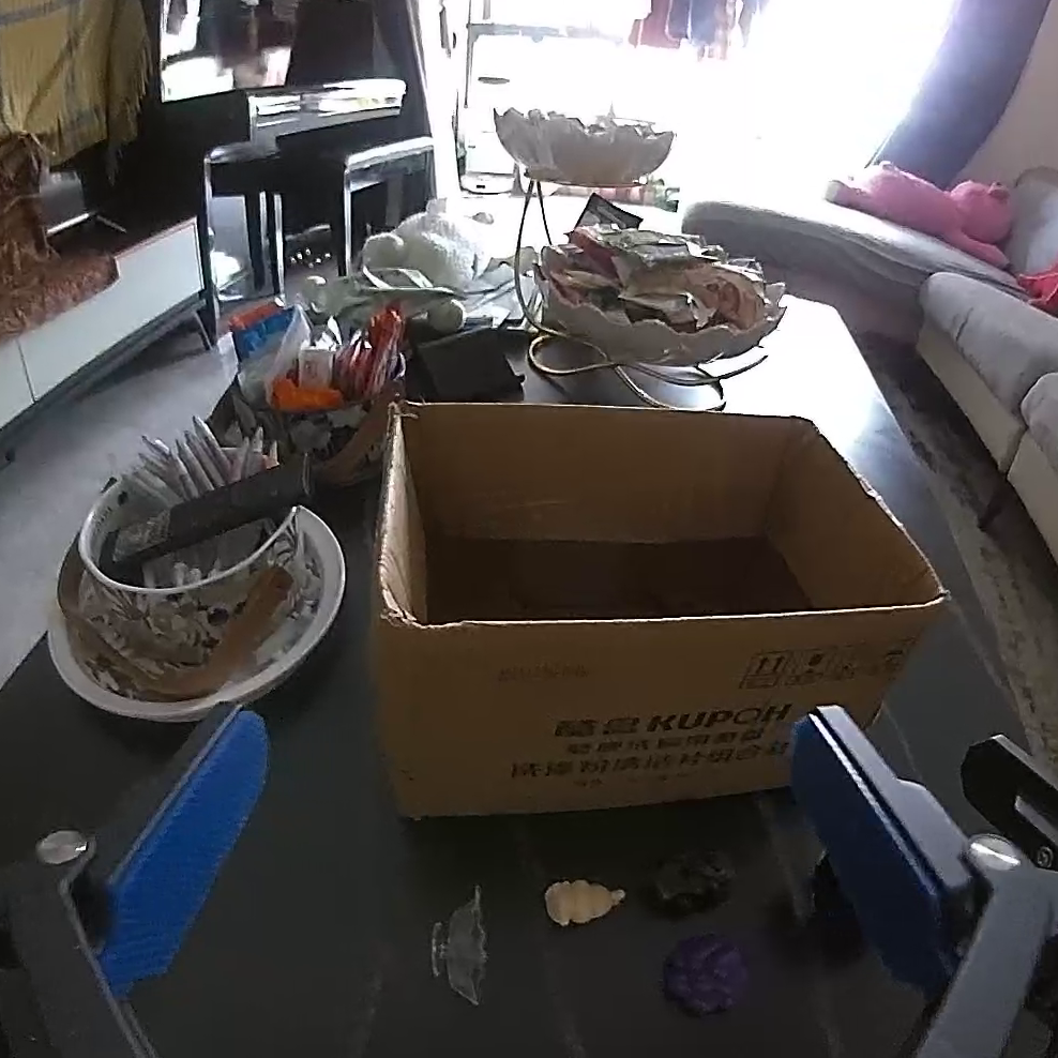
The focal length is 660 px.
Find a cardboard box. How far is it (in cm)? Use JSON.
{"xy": [631, 636], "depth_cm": 22.6}
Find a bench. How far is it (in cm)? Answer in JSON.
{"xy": [332, 1042], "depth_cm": 21.4}
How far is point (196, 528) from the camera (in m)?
0.368
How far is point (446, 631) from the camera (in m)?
0.217
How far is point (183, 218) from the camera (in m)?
1.447
